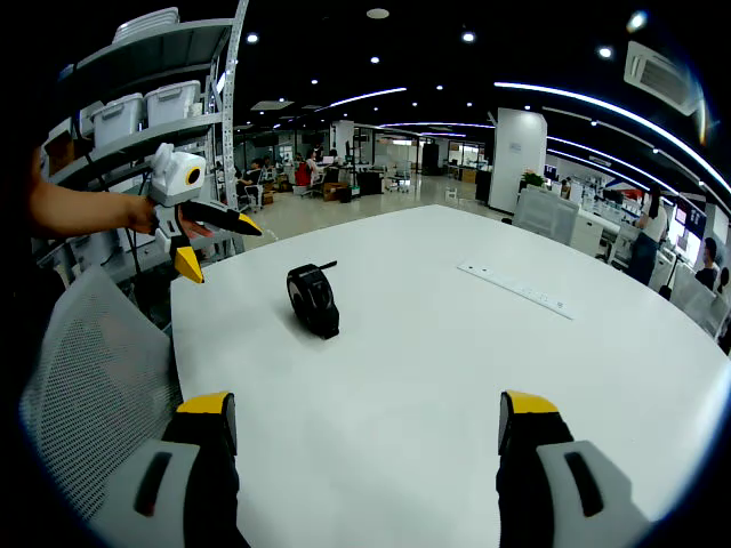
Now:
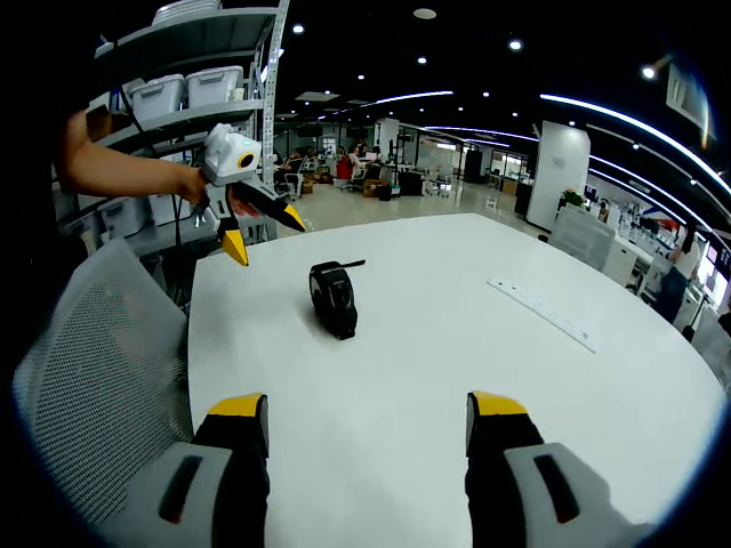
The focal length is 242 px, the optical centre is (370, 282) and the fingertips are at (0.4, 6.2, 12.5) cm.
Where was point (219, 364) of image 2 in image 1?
[209, 377]
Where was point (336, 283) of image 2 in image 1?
[315, 284]
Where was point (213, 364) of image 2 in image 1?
[202, 378]
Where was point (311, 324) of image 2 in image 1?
[293, 328]
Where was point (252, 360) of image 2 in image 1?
[240, 369]
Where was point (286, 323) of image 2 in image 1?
[268, 329]
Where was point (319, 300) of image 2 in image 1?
[299, 303]
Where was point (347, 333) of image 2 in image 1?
[331, 332]
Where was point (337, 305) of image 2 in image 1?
[318, 305]
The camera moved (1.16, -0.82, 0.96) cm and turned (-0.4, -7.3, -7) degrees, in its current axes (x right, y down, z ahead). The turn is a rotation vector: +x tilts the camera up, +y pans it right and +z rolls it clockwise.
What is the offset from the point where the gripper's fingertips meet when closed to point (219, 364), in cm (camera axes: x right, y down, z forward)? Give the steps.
In image 1: (209, 377)
Lens distortion: too large to triangulate
Estimated depth: about 25.9 cm
Right of the camera: about -19.7 cm
Down from the camera: about 10.8 cm
Offset = (right, down, depth) - fingertips = (-19.7, 10.8, 25.9) - (0.4, 6.2, 12.5) = (-20.1, 4.6, 13.4) cm
Would the fingertips close on that exact spot? no
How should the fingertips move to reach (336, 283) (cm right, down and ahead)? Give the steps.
In image 1: (315, 284)
Lens distortion: too large to triangulate
Estimated depth: about 31.4 cm
Right of the camera = (x - centre x) * depth / focal length = (336 - 370) * 31.4 / 242 = -4.4 cm
Down from the camera = (y - centre y) * depth / focal length = (283 - 282) * 31.4 / 242 = 0.1 cm
Offset = (right, down, depth) - fingertips = (-4.4, 0.1, 31.4) - (0.4, 6.2, 12.5) = (-4.8, -6.1, 18.9) cm
Would the fingertips close on that exact spot? no
